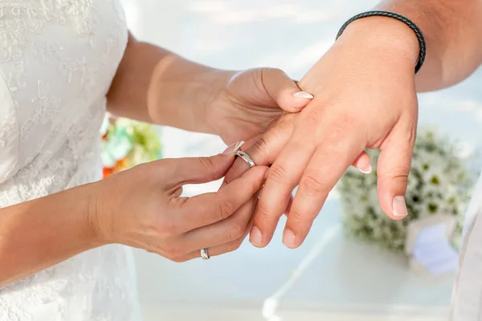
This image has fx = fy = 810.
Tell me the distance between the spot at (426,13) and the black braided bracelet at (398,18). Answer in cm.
4
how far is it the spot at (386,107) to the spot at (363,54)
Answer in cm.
5
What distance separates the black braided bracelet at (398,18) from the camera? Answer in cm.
63
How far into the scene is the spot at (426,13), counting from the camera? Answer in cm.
66
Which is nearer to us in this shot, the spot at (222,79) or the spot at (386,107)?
spot at (386,107)
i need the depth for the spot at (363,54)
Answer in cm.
63
